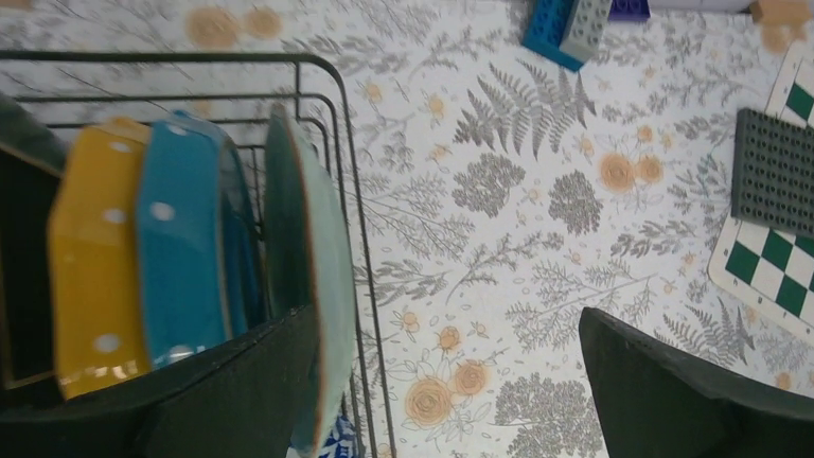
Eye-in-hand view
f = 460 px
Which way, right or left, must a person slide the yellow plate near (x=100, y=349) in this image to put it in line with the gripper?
right
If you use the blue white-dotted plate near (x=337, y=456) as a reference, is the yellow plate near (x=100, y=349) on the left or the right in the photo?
left
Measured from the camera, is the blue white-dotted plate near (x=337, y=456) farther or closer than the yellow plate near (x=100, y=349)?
farther
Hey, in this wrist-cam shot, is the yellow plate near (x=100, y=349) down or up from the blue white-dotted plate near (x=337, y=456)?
up
